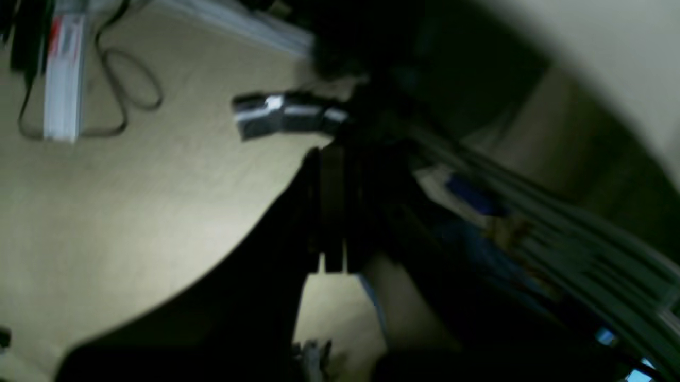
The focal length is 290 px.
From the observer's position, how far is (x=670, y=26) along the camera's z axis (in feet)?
0.61

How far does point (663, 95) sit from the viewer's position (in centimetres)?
23.1

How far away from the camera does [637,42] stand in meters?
0.18
